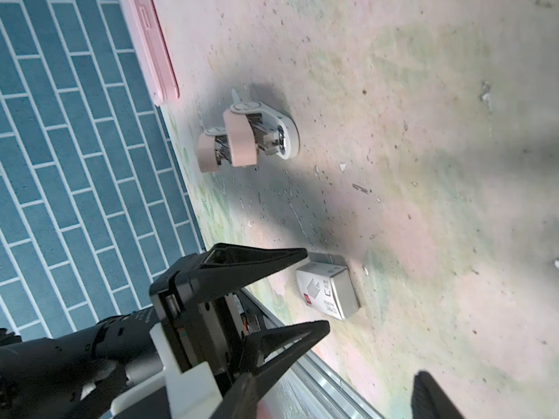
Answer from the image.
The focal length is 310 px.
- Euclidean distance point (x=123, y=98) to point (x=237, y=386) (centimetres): 79.4
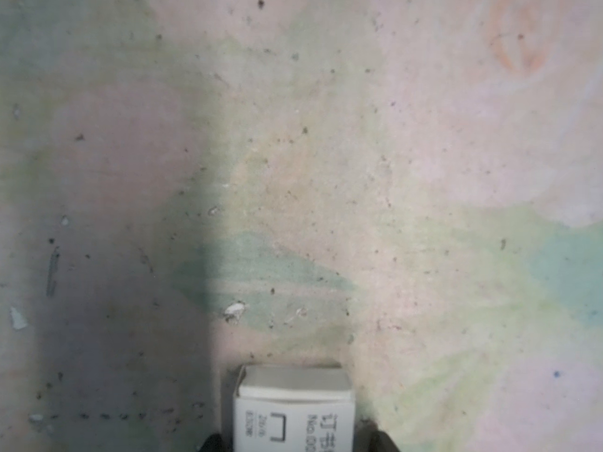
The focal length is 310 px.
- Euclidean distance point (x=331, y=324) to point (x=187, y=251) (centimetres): 4.5
